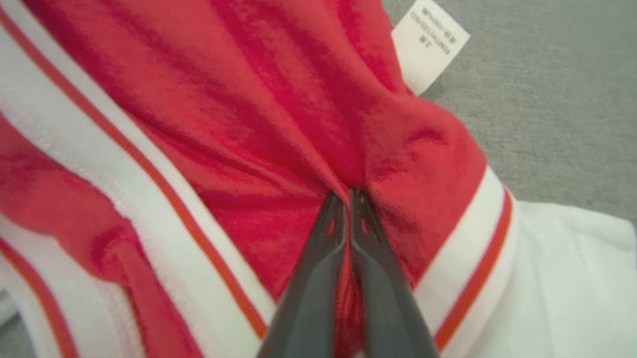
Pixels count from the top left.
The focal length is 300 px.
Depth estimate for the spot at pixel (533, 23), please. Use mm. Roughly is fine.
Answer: 163 mm
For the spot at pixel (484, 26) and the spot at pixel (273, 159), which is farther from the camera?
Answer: the spot at pixel (484, 26)
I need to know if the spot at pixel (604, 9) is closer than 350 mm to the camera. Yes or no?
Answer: yes
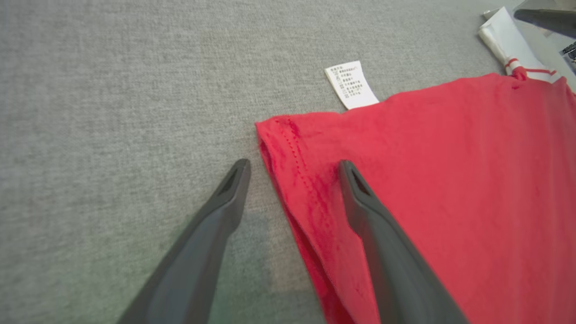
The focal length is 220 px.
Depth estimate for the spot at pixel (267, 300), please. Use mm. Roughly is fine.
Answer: 84 mm
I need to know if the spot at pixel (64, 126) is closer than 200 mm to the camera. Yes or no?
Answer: yes
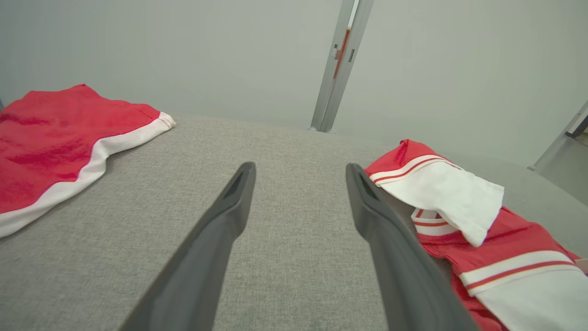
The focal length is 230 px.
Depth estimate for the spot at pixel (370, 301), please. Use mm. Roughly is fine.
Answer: 182 mm
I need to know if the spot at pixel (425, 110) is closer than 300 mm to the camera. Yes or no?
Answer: no
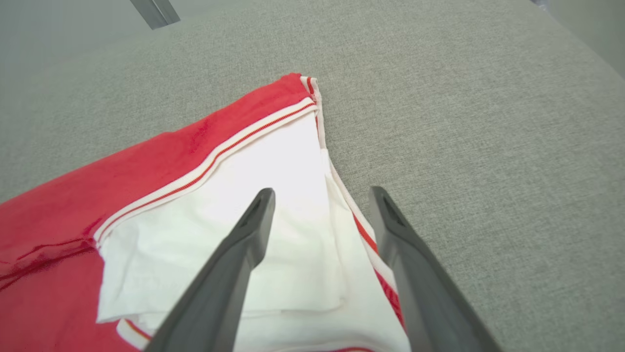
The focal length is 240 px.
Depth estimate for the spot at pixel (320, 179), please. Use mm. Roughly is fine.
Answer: 149 mm
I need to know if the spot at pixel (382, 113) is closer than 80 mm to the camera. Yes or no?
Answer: no
